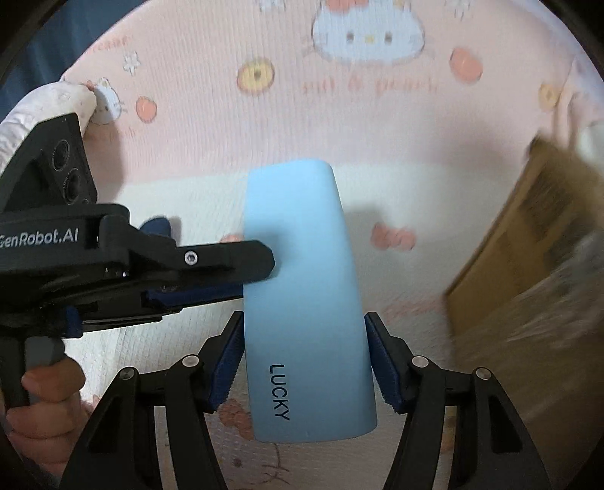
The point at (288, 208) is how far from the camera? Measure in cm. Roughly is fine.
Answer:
About 13 cm
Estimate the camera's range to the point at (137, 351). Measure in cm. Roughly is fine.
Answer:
About 24 cm
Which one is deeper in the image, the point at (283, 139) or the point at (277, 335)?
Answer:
The point at (283, 139)
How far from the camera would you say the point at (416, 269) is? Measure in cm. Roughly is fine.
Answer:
About 24 cm
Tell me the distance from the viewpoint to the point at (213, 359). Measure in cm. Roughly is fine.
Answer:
About 8 cm
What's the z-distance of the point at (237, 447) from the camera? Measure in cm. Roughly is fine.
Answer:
About 17 cm
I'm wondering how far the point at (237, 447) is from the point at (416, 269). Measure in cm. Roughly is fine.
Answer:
About 27 cm
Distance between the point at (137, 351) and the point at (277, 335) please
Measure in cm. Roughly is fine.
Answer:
About 28 cm
